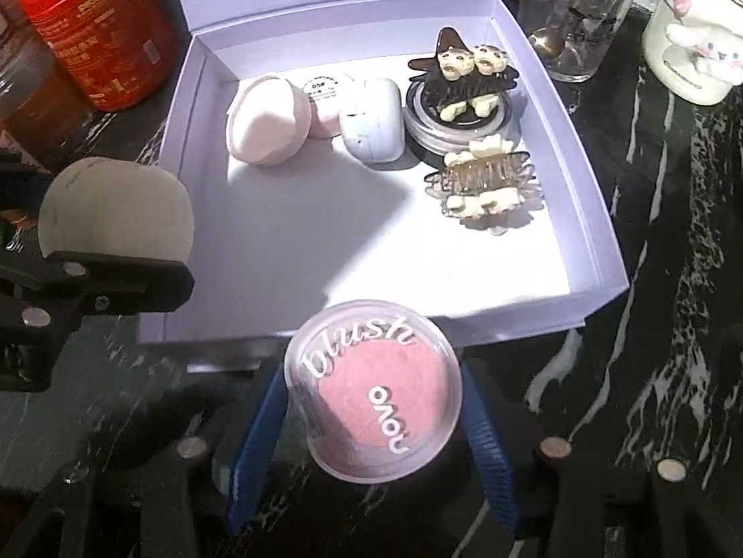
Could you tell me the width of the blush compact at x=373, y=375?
about 0.046 metres
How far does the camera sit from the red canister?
about 0.188 metres
